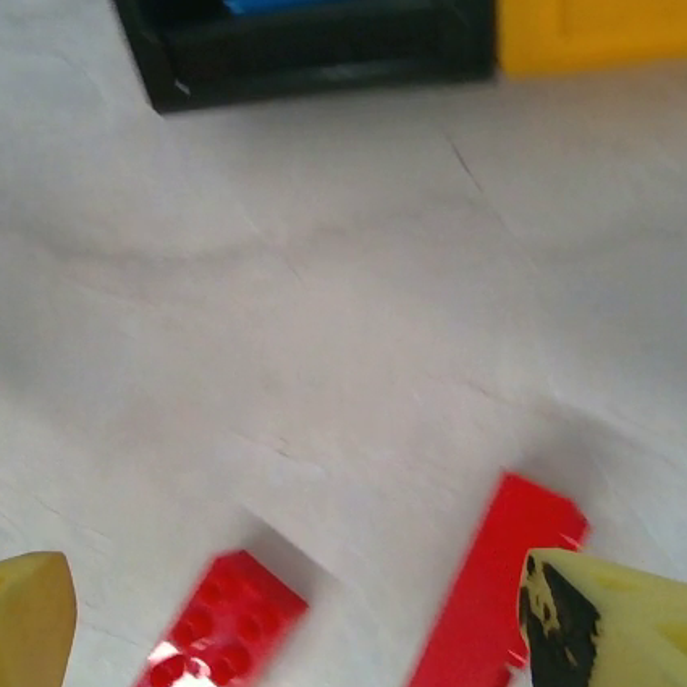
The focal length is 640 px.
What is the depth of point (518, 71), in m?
0.177
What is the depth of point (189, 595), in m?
0.201
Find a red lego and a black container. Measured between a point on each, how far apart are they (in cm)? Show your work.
Red lego: pixel (240, 613), depth ≈ 19.4 cm
Black container: pixel (201, 55), depth ≈ 21.0 cm
Offset across the image ≈ 17.9 cm
Depth offset = 21.0 − 19.4 = 1.6 cm
Distance = √(offset across the image² + depth offset²) = √(17.9² + 1.6²) = 18.0 cm
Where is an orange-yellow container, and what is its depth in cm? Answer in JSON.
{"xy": [574, 12], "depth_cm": 16.3}
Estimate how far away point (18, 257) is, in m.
0.283
